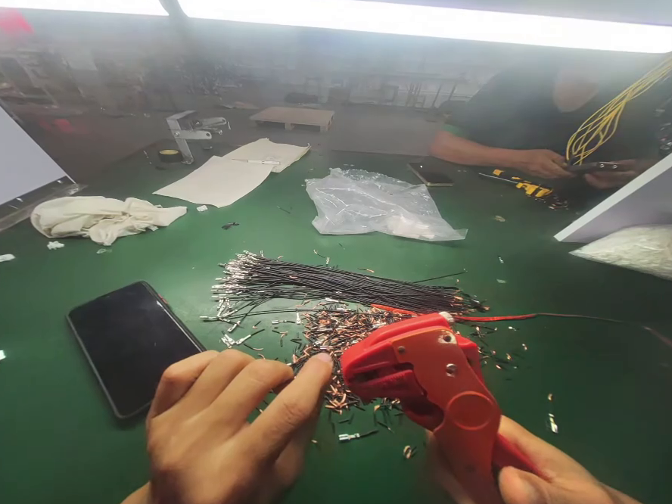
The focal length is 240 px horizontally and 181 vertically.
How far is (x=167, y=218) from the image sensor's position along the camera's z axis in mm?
402

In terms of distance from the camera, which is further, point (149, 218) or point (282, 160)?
point (282, 160)

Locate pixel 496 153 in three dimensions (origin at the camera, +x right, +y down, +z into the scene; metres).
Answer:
(0.415, -0.341, 0.619)

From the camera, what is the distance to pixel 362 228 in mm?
413

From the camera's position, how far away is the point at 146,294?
280 millimetres

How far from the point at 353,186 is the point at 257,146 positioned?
45.6 centimetres

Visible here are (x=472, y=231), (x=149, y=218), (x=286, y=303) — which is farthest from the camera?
(x=472, y=231)

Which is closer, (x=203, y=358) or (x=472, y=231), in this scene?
(x=203, y=358)

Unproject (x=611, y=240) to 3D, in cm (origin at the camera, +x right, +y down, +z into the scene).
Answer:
(45.5, -2.7, 41.1)

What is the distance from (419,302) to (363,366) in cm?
20.7

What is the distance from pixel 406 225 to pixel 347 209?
0.111 metres

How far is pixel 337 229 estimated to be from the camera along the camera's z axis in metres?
0.402

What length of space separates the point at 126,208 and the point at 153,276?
0.176 metres

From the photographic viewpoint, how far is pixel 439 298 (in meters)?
0.319

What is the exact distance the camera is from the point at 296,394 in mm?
113

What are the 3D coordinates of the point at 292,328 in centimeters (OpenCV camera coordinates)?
(-5.0, 11.5, 27.7)

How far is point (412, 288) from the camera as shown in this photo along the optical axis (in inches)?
12.92

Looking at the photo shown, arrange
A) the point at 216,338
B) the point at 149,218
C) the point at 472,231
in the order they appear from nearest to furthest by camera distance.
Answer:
the point at 216,338 < the point at 149,218 < the point at 472,231

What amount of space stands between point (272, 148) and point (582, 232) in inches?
30.18

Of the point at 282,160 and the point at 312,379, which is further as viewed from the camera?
the point at 282,160

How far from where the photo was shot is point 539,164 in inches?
22.78

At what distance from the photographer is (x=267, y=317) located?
28.5cm

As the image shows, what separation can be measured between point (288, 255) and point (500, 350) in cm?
30.4
